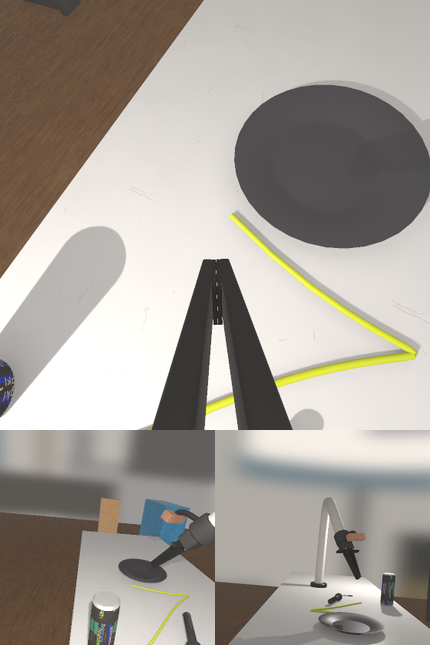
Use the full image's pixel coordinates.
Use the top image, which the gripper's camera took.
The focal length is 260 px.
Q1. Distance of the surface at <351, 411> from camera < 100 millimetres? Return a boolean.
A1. False

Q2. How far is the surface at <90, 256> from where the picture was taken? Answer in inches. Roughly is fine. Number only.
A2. 11

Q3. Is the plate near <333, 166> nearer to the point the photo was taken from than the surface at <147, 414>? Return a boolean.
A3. False

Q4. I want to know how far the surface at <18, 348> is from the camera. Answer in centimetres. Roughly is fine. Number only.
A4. 25

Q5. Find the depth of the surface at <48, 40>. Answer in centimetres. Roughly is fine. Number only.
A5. 160

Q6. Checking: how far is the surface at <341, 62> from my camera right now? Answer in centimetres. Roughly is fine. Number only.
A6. 34

